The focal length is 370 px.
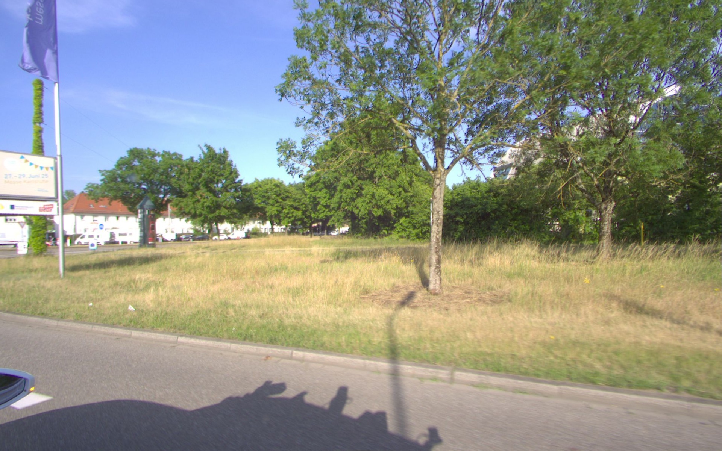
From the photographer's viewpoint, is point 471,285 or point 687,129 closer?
point 471,285

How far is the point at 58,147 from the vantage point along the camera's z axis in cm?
1396

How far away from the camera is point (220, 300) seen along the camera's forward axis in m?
8.09

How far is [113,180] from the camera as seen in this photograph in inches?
1982

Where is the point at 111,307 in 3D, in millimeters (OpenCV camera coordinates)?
(-5198, 1500, 7680)

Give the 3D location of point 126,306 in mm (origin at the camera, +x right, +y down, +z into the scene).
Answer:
(-4712, 1440, 7421)

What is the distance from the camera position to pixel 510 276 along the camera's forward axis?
10877 mm

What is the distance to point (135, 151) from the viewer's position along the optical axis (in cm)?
5202

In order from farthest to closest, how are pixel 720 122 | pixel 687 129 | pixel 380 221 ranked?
pixel 380 221 → pixel 687 129 → pixel 720 122

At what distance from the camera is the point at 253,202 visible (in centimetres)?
5155

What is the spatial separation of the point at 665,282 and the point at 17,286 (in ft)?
56.8

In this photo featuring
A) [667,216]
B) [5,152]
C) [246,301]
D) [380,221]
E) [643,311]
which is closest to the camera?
[643,311]

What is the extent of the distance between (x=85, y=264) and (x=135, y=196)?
39267 mm

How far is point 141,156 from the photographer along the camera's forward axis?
52254mm

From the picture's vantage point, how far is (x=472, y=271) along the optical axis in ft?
40.1

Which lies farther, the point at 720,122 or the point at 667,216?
the point at 667,216

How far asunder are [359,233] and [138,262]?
21204 mm

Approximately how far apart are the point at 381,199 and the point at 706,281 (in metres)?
22.7

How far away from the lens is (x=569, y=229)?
25.8 m

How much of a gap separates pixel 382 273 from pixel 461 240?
17023 mm

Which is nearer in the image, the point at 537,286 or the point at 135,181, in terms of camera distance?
the point at 537,286

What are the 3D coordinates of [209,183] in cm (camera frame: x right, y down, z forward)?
(-1743, -536, 4229)

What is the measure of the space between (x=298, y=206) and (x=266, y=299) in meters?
45.9
